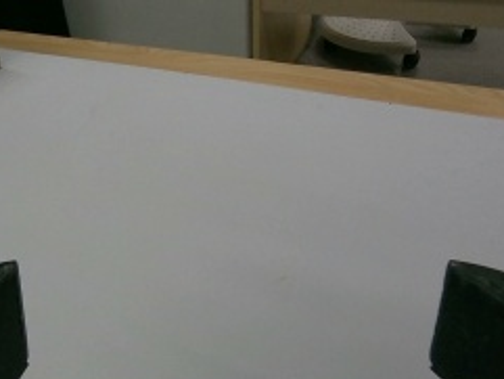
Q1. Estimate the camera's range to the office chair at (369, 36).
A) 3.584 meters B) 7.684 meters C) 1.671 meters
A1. C) 1.671 meters

